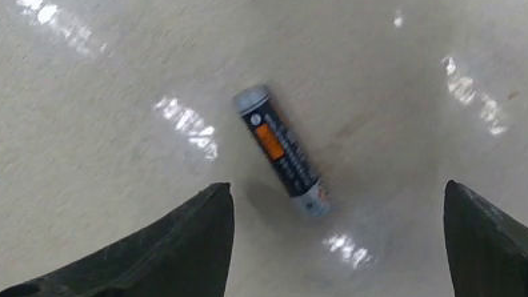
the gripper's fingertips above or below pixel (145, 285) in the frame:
Above.
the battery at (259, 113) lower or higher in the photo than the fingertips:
Higher.
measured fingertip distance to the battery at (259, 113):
32 mm.
